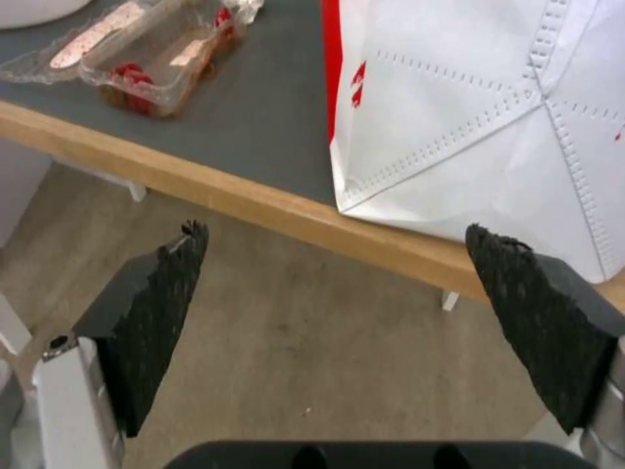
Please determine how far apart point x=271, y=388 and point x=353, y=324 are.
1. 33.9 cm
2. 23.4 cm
1. 33.9 cm
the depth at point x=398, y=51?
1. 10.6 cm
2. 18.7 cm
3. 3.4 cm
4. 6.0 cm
2. 18.7 cm
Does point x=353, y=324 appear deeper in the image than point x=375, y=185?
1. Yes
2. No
1. Yes
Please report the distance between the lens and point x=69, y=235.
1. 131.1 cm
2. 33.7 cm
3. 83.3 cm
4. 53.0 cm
1. 131.1 cm
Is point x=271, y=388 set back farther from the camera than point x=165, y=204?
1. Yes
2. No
2. No
